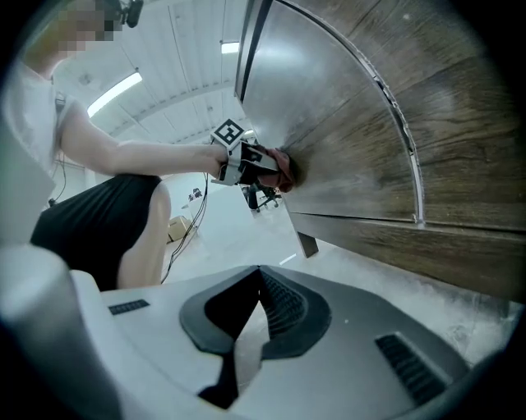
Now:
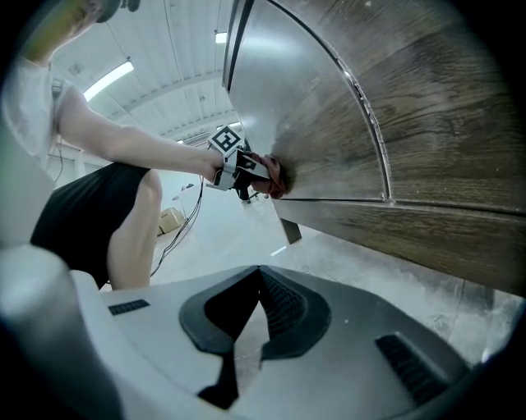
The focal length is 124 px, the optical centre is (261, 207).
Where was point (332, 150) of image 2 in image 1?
[364, 168]
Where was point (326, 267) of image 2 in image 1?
[347, 283]
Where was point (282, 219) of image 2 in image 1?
[299, 233]
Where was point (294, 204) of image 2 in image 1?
[317, 220]
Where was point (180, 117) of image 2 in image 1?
[189, 127]
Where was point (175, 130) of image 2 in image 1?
[184, 140]
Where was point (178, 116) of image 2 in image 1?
[187, 125]
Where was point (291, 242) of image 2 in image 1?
[308, 255]
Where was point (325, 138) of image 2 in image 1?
[356, 155]
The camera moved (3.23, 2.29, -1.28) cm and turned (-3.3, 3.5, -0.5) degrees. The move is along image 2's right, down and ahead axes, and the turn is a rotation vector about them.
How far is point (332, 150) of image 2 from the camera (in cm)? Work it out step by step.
Match in image 1: (364, 168)
Lens distortion: too large to triangulate
Estimated depth ≈ 16.2 cm
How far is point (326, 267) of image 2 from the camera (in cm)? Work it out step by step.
Match in image 1: (347, 283)
Lens distortion: too large to triangulate
Estimated depth ≈ 31.1 cm
